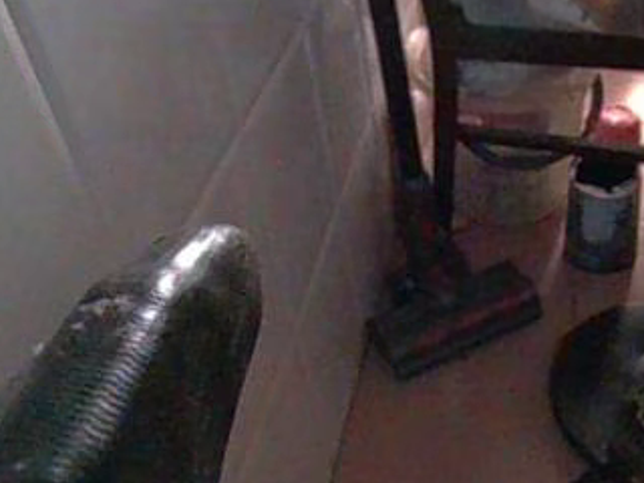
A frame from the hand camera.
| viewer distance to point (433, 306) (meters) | 0.972 |
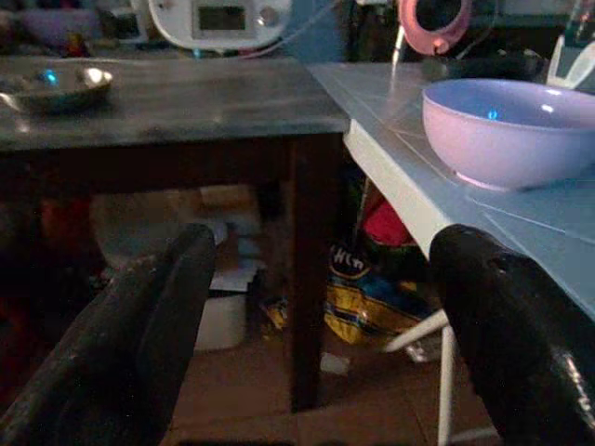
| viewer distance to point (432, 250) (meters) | 0.099 |
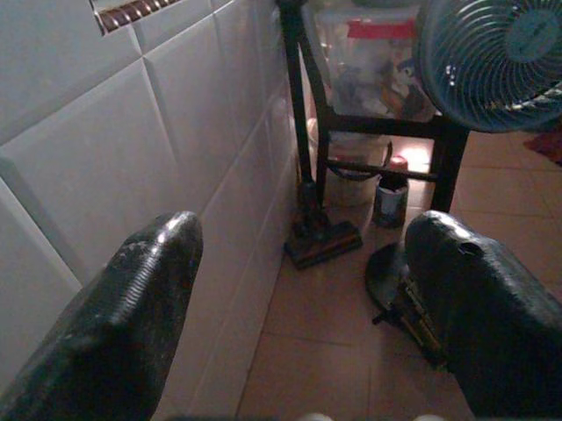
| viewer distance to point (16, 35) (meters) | 0.233 |
